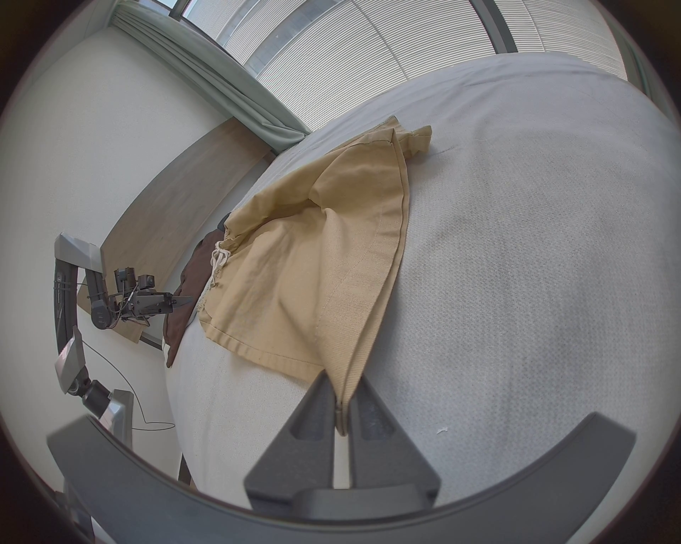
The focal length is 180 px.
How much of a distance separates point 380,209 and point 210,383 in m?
0.282

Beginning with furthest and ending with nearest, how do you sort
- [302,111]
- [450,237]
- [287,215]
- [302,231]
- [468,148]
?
[302,111] → [287,215] → [302,231] → [468,148] → [450,237]

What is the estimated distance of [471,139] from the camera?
0.133 meters

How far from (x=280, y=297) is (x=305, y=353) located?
58 millimetres

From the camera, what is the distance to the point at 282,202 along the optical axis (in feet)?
0.787

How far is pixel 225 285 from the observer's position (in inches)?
12.03

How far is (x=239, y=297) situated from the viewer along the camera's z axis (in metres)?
0.177

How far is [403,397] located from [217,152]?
1.409m

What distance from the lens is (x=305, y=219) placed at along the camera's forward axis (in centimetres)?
22.3

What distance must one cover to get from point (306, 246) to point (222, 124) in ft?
4.700

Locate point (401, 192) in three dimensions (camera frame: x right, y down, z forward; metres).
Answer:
(0.048, -0.063, 0.134)

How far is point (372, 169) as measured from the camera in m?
0.140

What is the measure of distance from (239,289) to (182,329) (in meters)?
0.378

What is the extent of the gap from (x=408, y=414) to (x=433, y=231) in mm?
107

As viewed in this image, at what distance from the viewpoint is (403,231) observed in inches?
4.90

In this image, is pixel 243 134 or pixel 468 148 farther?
pixel 243 134

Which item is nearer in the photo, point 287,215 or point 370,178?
point 370,178

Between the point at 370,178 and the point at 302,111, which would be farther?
the point at 302,111

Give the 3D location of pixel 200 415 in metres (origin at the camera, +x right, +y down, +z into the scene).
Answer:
(-0.179, 0.185, 0.161)

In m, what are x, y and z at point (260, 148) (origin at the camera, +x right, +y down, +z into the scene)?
(-0.585, -0.905, 1.123)

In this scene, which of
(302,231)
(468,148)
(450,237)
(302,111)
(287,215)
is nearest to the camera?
(450,237)

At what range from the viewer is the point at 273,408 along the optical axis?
0.372 ft

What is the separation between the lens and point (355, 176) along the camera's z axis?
0.149 m
